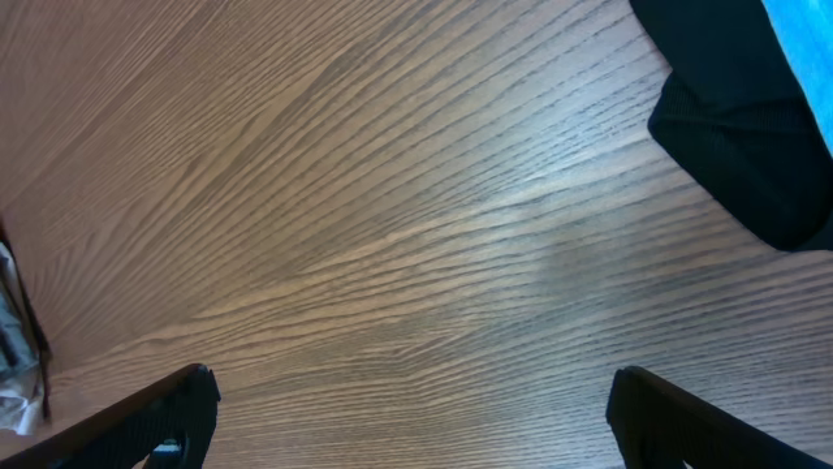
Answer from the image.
[request] What's the image-vertical offset of the black garment at column 730, row 124 from the gripper's line in the wrist camera?
[reply] Up: 39 mm.
[request] Does the black garment at column 730, row 124 lie on the left-hand or right-hand side of the gripper?
[reply] Right.
[request] Along the gripper's pointing direction, would the black garment at column 730, row 124 lie beyond a 80 mm advance? (yes/no)
[reply] Yes.
